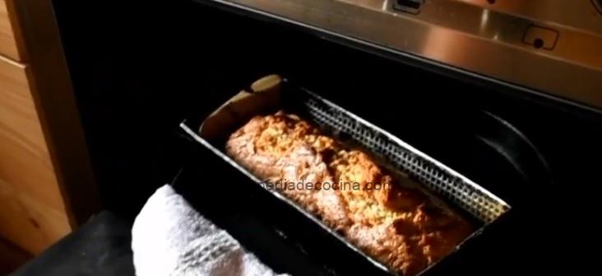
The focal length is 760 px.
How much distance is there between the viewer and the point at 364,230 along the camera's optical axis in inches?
26.9

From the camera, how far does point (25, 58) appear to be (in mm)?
879

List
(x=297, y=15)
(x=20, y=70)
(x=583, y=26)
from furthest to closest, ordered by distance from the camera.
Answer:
(x=20, y=70), (x=297, y=15), (x=583, y=26)

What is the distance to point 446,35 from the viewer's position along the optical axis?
515 millimetres

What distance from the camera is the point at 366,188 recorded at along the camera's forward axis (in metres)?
0.72

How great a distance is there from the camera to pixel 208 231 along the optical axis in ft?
2.50

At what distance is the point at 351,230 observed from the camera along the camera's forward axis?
69 cm

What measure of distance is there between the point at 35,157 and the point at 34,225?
153 mm

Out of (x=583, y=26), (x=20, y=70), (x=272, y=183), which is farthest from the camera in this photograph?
(x=20, y=70)

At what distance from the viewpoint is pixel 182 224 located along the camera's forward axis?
2.51ft

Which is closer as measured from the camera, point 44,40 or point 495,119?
point 495,119

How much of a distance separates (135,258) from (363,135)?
0.87 ft

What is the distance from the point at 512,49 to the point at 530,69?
0.7 inches

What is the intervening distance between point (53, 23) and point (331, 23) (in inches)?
17.7

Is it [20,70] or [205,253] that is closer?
[205,253]

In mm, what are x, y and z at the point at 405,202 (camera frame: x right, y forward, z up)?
(97, 706, -59)

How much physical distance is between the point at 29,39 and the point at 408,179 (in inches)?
18.0

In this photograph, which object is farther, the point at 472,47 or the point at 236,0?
the point at 236,0

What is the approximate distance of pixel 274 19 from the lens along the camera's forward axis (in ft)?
1.95

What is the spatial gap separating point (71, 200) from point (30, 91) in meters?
0.18

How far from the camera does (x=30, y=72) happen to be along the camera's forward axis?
892 millimetres

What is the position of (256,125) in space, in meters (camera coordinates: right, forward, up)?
(-0.05, 0.79, 0.01)

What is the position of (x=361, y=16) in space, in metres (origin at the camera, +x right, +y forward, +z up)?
(0.04, 0.55, 0.09)
